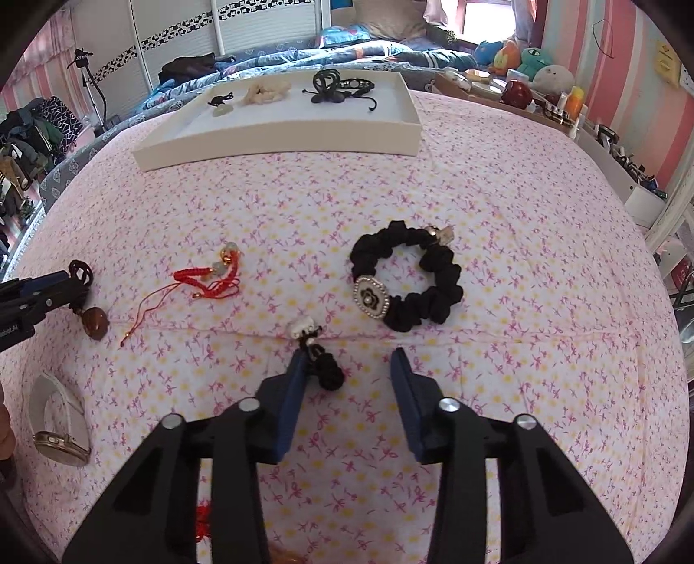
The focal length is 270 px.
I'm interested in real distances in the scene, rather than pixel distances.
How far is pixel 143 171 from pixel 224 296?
0.254m

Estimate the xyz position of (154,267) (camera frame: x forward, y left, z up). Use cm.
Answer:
(16.1, 14.4, 1.3)

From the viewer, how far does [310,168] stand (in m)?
0.215

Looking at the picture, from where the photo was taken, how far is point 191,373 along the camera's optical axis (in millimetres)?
123

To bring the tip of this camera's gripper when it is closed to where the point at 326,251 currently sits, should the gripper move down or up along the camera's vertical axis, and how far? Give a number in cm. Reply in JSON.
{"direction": "up", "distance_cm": 5.7}

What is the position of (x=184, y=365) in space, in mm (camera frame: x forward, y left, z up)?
(125, 91, -45)

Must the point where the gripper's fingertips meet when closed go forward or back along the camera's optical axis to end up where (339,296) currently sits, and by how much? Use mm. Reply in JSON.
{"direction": "forward", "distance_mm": 19}

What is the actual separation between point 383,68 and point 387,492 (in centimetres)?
83.2

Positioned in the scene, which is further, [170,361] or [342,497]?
[170,361]

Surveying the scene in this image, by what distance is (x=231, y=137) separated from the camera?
21.4cm

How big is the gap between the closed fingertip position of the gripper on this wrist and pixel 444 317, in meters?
0.053

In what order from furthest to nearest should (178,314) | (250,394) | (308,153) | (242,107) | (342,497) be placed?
(242,107)
(308,153)
(178,314)
(250,394)
(342,497)

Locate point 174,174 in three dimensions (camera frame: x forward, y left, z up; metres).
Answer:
(0.228, 0.188, 0.120)

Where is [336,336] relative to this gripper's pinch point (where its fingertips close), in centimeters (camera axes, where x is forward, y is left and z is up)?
(0.6, 0.7, 1.0)

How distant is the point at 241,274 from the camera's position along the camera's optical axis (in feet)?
0.513

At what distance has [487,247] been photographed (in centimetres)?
16.7

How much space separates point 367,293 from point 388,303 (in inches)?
0.50

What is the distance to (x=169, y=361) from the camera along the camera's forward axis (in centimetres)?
12.5

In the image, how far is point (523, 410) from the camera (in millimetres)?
107

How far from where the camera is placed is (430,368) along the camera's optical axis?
12.5cm

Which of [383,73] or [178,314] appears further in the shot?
[383,73]

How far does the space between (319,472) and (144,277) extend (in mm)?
175

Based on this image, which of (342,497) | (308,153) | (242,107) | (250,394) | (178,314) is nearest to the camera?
(342,497)

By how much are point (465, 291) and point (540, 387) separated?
0.075m

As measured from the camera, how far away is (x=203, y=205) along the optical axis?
0.195 meters

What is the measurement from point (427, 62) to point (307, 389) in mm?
1040

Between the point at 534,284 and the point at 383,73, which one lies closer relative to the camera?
the point at 534,284
